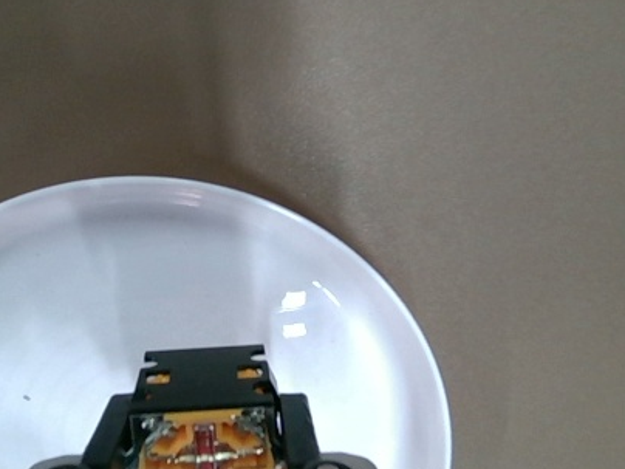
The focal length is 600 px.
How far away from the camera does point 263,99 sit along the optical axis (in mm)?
170

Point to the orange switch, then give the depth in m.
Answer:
[203,448], 0.134 m

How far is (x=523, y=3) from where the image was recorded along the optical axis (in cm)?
17.4

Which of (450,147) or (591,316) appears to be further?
(591,316)

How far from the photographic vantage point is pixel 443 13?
17.1 centimetres

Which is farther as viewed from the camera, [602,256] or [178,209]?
[602,256]

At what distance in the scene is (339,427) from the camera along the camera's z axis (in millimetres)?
197

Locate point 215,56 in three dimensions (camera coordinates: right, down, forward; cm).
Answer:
(-2.7, -5.0, 16.5)

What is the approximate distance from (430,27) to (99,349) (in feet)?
0.45

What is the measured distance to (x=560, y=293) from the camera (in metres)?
0.20

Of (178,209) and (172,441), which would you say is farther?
(178,209)

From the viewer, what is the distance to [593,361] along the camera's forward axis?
211 millimetres

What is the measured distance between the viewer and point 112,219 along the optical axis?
16.5 cm

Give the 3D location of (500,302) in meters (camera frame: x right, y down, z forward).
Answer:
(0.059, 0.021, 0.200)

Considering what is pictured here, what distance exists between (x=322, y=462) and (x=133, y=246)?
0.08 m

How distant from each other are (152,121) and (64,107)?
0.083 ft

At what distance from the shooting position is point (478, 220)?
0.19 m

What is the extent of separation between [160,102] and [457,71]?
0.09 m
